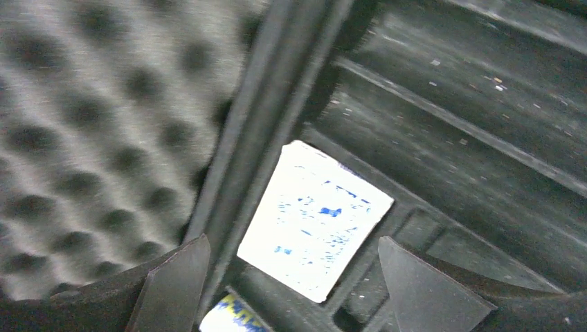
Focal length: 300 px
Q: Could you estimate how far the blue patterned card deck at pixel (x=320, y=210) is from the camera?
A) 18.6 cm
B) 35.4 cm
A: A
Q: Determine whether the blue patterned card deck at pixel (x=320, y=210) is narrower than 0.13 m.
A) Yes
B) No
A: A
